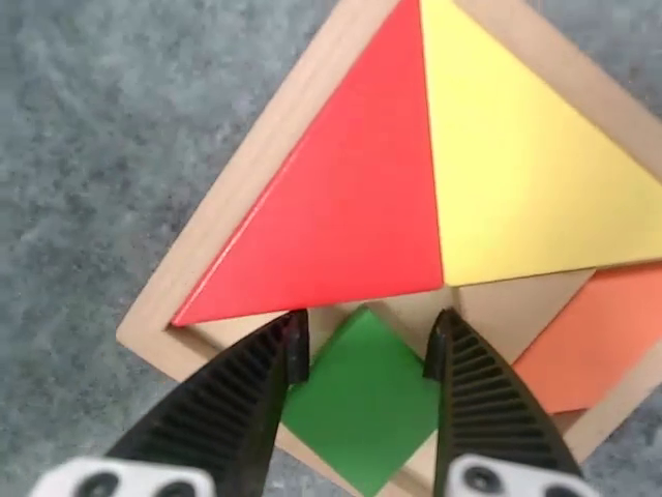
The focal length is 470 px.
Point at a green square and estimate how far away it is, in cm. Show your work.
Position in the image: (362, 415)
Edges: (318, 456), (412, 351)
Apparent size = sqrt((412 - 318)^2 + (456 - 351)^2) = 141 px
Physical size ≈ 3.7 cm
Depth = focal length * physical size / apparent size = 470 * 3.7 / 141 = 12.3 cm
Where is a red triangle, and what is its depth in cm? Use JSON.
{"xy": [341, 198], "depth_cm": 11.1}
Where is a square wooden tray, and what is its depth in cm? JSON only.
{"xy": [281, 136], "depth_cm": 10.9}
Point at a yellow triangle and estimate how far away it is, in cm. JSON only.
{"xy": [528, 167], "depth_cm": 11.0}
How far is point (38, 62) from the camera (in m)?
0.112
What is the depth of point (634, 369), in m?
0.122
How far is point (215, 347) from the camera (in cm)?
12.8
